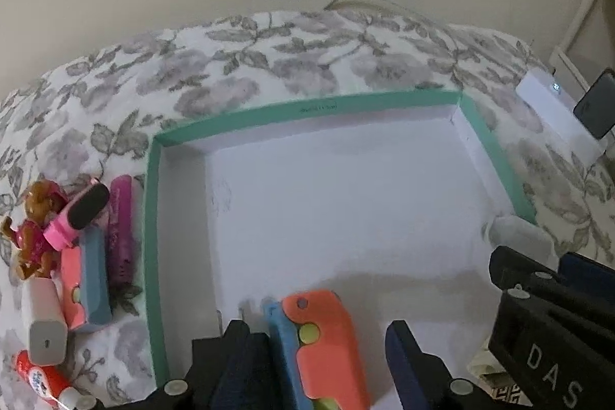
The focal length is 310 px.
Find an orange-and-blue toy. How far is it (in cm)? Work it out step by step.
Position in the image: (312, 333)
Edges: (277, 370), (358, 351)
Span in pixels = √((358 - 277)² + (370 - 351)²) = 83 px
Actual span ≈ 4.0 cm
Depth = focal length · actual span / span in pixels = 310 · 4.0 / 83 = 14.9 cm
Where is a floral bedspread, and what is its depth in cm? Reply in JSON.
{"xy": [88, 118], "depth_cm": 22.9}
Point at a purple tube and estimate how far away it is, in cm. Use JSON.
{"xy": [119, 222], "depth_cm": 18.0}
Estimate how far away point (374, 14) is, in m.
0.294
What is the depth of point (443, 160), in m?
0.211
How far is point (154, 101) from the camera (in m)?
0.233
